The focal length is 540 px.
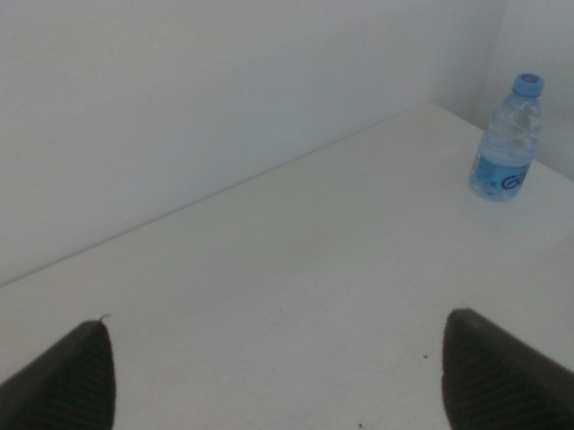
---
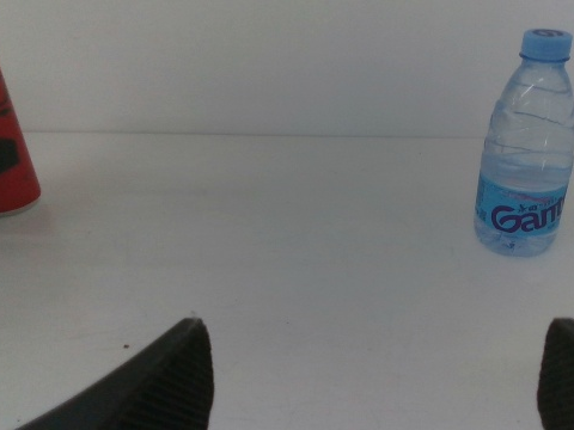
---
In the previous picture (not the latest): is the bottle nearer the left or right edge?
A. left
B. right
B
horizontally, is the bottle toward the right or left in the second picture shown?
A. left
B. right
B
